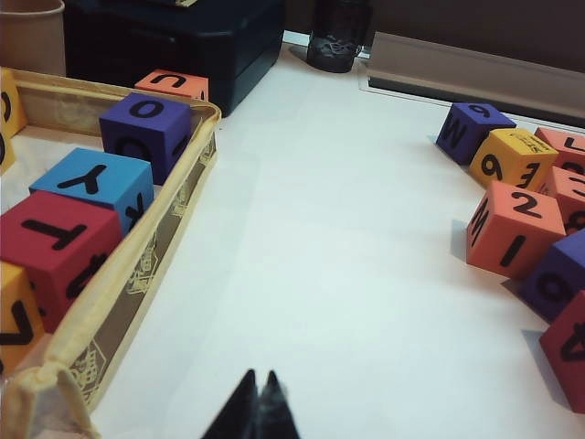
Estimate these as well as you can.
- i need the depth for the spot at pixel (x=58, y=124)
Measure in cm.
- 37.5cm
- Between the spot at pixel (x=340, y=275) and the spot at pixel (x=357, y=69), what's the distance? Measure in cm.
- 46.6cm
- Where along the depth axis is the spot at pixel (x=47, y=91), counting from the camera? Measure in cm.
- 35.5cm
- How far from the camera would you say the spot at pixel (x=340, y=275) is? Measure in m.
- 0.293m
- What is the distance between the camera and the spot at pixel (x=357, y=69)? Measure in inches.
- 26.0in
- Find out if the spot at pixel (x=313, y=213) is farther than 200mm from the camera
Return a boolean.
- True
